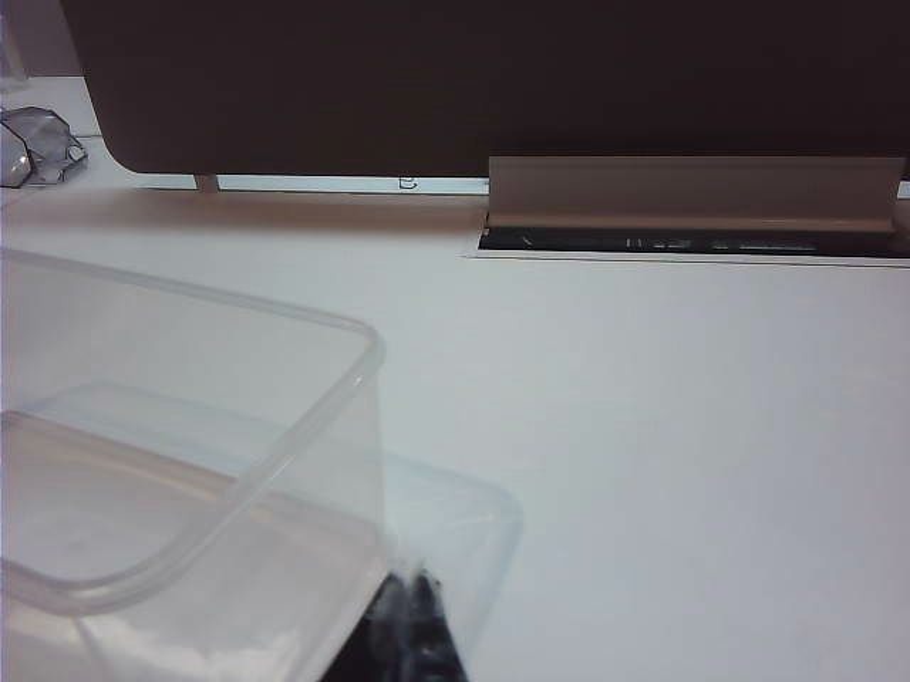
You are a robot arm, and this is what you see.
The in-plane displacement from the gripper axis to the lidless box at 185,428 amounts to 14.5 centimeters to the left and 11.0 centimeters down.
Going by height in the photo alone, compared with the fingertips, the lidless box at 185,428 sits higher.
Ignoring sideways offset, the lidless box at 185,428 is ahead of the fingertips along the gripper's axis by 22.9 centimeters.
